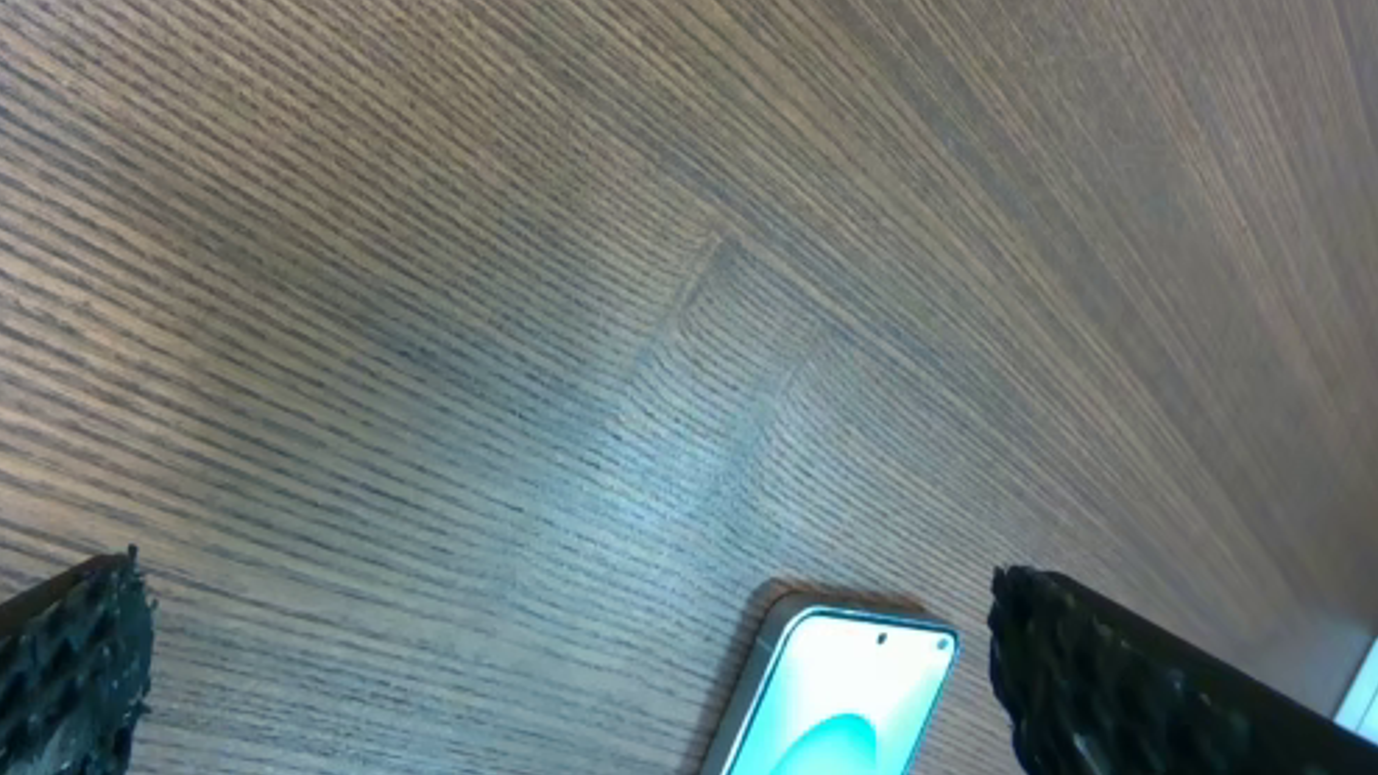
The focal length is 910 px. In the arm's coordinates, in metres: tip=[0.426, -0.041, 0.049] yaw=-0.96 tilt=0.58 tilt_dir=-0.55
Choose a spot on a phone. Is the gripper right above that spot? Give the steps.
Phone: pixel (849, 664)
Where the gripper would land: (380, 418)
Error right in the picture ≈ 0.110 m
Error up in the picture ≈ -0.082 m
Picture right, in the arm's axes = (cos(yaw), sin(yaw)) = (cos(-0.96), sin(-0.96)) = (0.574, -0.819)
Picture up, in the arm's axes = (-sin(yaw), cos(yaw)) = (0.819, 0.574)
Move = error right × picture right + error up × picture up = 0.110 × (0.574, -0.819) + (-0.082) × (0.819, 0.574) = (-0.004, -0.137) m
New position = tip + move = (0.426, -0.041) + (-0.004, -0.137) = (0.422, -0.178) m
Distance to move = √((-0.004)² + (-0.137)²) = 0.137 m
Lined up (within 0.02 m)? 0.137 ≥ 0.02, so no
